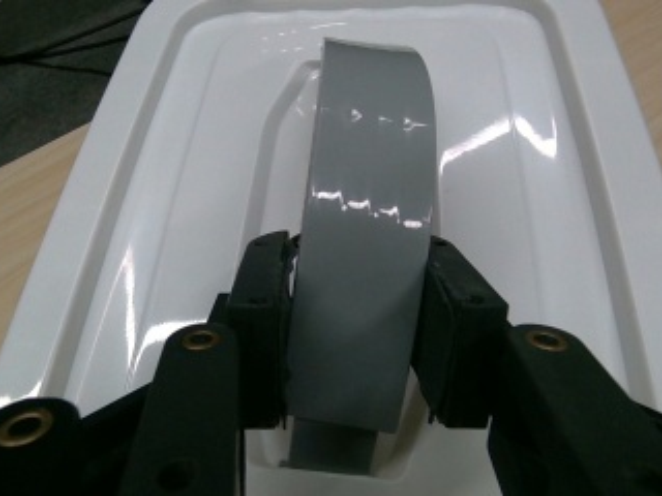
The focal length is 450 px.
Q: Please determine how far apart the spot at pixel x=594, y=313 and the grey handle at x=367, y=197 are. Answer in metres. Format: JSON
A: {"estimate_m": 0.133}
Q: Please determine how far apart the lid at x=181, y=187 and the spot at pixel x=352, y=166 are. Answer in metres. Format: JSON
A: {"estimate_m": 0.152}
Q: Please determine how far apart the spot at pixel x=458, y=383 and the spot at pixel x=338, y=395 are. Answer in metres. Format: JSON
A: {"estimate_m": 0.026}
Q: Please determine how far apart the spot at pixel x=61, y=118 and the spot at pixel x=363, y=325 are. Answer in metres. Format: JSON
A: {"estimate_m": 1.422}
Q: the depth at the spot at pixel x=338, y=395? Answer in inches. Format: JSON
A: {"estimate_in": 3.7}
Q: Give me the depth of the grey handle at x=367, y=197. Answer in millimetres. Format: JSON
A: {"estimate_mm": 95}
